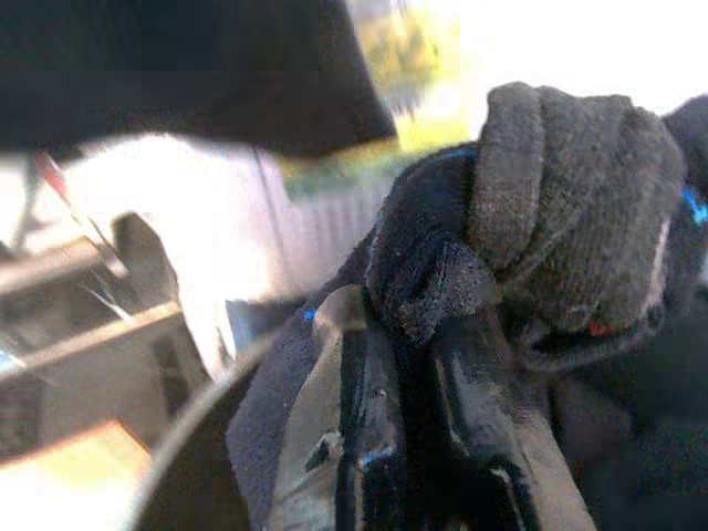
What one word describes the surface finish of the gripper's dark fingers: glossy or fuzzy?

Glossy

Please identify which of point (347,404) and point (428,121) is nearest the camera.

Out of point (347,404) and point (428,121), closest to the camera is point (347,404).

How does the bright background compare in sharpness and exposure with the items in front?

The background is blurry and overexposed, while the items in front are darker and clearer.

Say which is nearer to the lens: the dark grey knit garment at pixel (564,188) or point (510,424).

Of the dark grey knit garment at pixel (564,188) and point (510,424), the shallower in depth is point (510,424).

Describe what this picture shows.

A gripper with shiny dark fingers is at a bundle of dark and grey fabric, with a bright, blurry room behind it.

